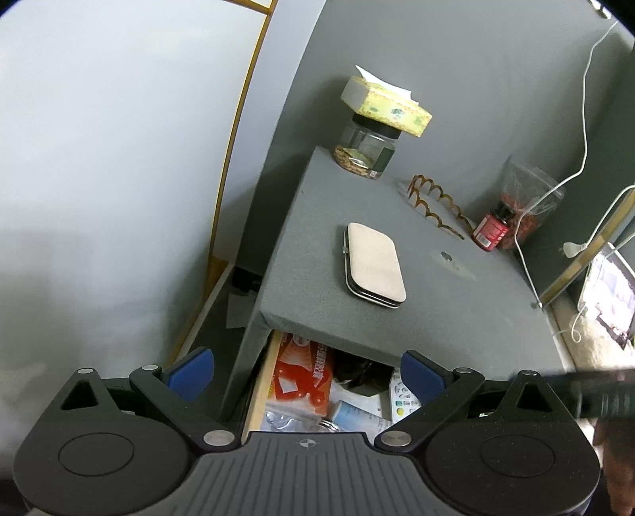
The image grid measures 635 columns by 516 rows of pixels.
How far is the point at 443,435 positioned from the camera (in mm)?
61

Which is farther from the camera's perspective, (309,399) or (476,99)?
(476,99)

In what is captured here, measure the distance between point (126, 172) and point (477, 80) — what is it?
1.960 ft

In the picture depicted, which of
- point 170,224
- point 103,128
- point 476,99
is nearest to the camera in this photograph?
point 103,128

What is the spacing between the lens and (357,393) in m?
0.36

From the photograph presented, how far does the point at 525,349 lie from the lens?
337 mm

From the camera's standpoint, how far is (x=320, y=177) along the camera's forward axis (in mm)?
429

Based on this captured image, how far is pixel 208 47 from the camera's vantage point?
196 millimetres

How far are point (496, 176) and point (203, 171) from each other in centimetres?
58.7

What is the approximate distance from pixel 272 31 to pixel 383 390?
0.58 metres

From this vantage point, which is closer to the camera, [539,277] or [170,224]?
[170,224]

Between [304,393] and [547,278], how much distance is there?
0.52 m

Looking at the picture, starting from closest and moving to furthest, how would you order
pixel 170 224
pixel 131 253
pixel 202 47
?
pixel 202 47, pixel 131 253, pixel 170 224

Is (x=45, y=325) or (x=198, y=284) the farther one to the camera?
(x=198, y=284)

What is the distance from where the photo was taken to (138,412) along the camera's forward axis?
0.09 meters

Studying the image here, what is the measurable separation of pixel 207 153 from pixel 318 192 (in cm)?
15.7

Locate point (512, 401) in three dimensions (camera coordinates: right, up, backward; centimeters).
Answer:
(6.4, -3.3, -7.0)

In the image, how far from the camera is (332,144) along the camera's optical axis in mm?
533

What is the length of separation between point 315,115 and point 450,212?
1.065ft

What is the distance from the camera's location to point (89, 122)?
125 millimetres

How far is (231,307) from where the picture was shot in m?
0.74

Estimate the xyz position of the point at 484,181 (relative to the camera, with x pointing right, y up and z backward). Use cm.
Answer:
(40.1, 24.0, -54.2)

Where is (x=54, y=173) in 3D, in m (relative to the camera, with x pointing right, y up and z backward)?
(-0.136, 0.065, -0.117)
